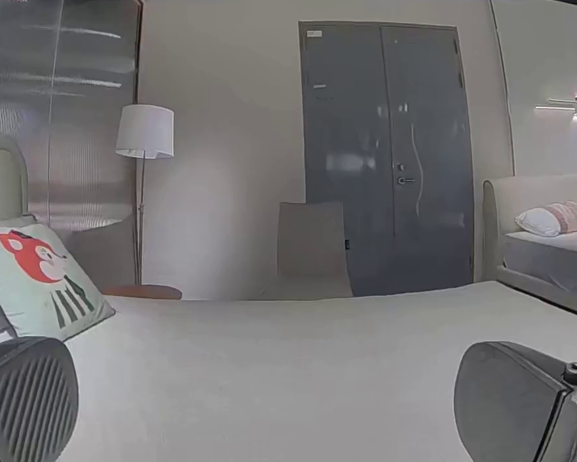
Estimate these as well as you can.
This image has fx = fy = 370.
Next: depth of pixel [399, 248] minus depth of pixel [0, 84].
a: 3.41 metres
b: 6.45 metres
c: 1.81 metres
c

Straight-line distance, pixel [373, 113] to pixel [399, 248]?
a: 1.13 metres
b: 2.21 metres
a

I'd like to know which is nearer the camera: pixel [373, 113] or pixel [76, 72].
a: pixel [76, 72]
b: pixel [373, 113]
a

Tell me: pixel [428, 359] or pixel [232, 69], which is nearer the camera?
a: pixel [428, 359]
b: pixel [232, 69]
a

